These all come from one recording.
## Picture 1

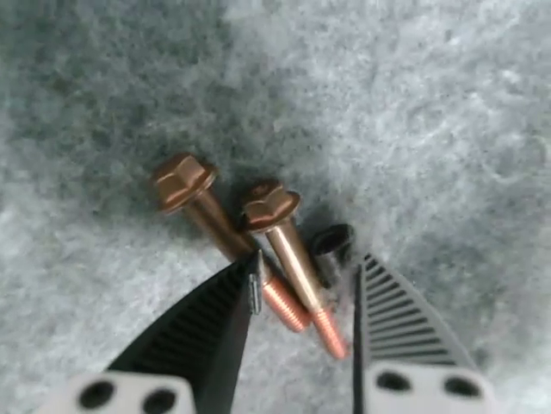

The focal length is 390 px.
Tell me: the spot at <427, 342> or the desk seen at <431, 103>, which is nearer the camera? The spot at <427, 342>
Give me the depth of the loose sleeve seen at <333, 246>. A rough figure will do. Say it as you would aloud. Five inches
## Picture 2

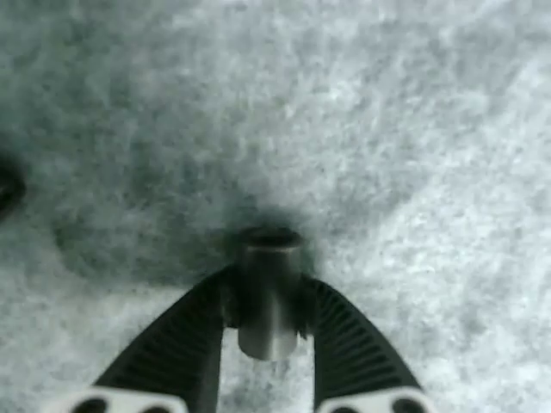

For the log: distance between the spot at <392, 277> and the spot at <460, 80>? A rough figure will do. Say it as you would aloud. Two inches
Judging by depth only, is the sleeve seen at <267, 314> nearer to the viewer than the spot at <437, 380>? Yep
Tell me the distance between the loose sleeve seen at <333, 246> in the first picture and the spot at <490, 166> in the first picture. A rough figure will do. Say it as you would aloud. Three inches
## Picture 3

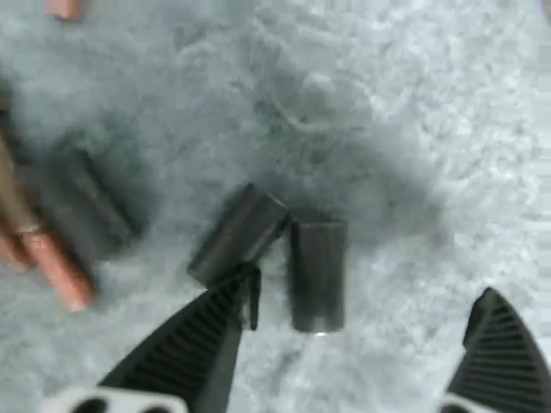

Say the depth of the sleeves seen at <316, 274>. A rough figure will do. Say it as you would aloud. Five inches
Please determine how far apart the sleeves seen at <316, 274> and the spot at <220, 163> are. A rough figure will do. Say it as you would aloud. Two inches
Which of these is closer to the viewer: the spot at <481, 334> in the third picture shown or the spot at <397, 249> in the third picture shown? The spot at <481, 334> in the third picture shown
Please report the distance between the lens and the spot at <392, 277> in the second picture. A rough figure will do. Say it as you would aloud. Four inches
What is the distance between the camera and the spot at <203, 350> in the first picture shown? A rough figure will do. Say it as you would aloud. Four inches
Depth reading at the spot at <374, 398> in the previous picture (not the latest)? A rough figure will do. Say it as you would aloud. Three inches
